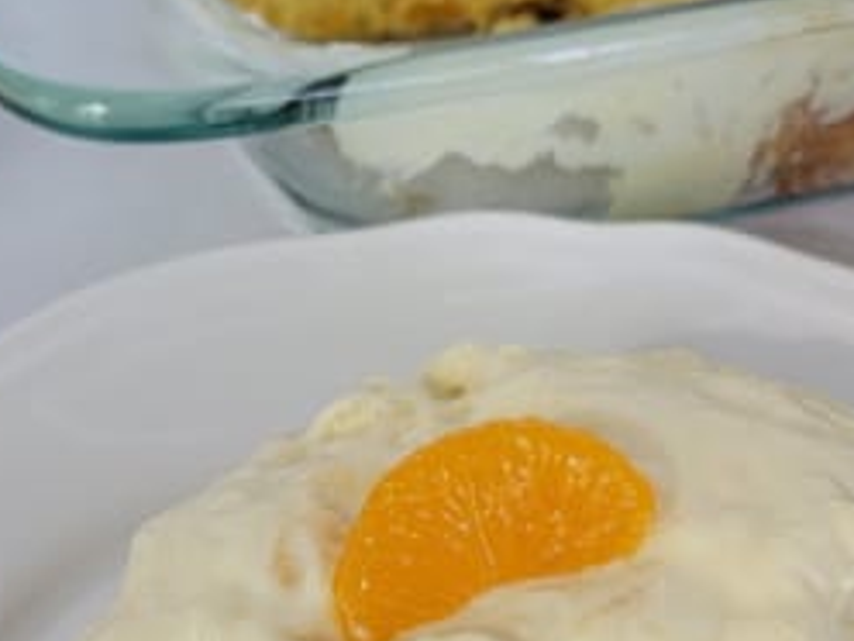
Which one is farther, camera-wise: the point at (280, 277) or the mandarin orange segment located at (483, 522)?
The point at (280, 277)
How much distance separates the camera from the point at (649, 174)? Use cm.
44.2 centimeters
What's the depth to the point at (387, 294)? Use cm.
42.2 centimeters
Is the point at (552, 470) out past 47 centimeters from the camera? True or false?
False
